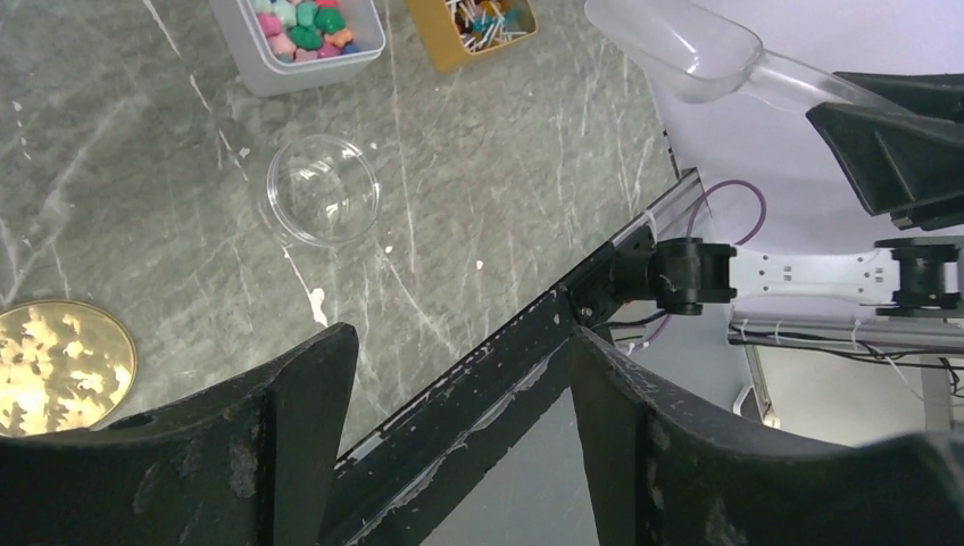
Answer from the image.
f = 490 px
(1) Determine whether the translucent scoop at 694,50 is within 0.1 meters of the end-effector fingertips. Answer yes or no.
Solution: no
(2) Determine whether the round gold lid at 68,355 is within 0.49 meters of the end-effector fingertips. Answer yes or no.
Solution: yes
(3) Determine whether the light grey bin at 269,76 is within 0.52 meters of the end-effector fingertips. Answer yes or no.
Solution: yes
